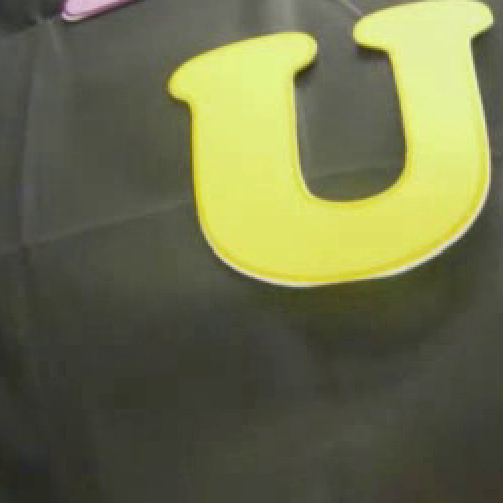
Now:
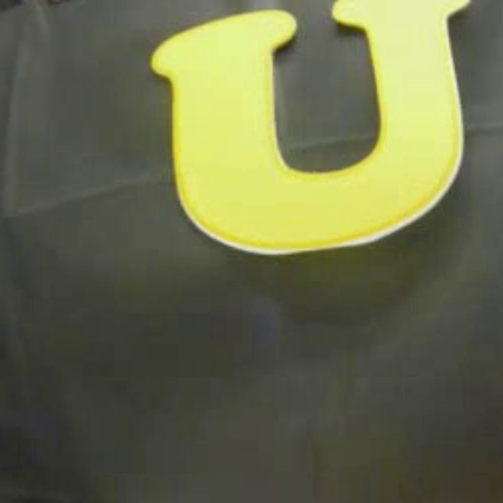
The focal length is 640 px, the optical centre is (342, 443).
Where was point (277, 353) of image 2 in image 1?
[303, 386]
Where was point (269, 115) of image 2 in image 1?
[292, 141]
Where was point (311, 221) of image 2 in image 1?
[338, 251]
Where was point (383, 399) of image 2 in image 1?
[412, 432]
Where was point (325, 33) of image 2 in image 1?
[346, 55]
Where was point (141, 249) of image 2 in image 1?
[164, 279]
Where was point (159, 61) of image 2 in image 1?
[177, 84]
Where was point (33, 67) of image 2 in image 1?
[48, 90]
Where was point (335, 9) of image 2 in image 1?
[356, 30]
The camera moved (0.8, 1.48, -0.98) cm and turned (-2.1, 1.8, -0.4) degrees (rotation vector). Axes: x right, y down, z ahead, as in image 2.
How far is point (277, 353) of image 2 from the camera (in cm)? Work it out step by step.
In image 1: (303, 386)
Lens distortion: too large to triangulate
Estimated depth ~ 63.6 cm
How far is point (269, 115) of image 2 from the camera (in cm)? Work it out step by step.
In image 1: (292, 141)
Lens distortion: too large to triangulate
Estimated depth ~ 56.9 cm
